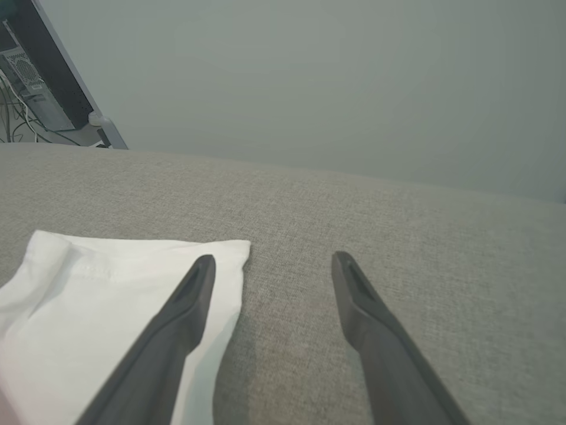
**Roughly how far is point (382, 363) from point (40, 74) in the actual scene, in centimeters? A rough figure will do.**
Approximately 126 centimeters.

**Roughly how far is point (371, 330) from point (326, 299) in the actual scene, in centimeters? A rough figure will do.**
Approximately 6 centimeters.

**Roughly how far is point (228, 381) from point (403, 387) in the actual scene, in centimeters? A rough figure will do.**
Approximately 8 centimeters.

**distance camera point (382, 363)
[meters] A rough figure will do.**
About 0.07 meters from the camera.

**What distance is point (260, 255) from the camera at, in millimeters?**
About 174 millimeters.

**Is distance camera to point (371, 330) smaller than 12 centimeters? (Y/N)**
Y.

